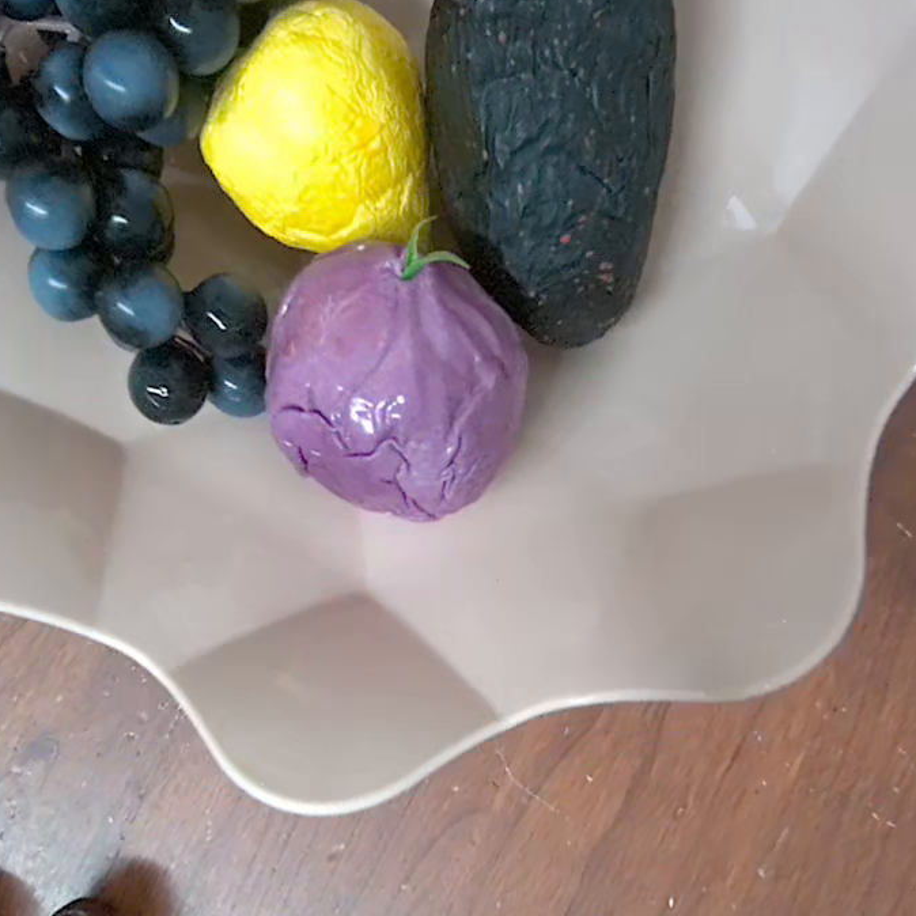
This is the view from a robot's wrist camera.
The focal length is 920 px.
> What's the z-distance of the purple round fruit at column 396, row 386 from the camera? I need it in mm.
Roughly 188 millimeters.
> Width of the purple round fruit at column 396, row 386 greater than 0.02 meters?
Yes
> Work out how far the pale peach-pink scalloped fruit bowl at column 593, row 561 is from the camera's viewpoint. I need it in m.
Approximately 0.203 meters.
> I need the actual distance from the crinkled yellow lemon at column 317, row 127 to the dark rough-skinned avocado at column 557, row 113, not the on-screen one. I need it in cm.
That's roughly 5.2 centimeters.
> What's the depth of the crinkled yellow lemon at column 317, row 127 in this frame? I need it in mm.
Looks like 200 millimeters.
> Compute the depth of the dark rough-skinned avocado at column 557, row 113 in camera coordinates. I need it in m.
Approximately 0.191 meters.
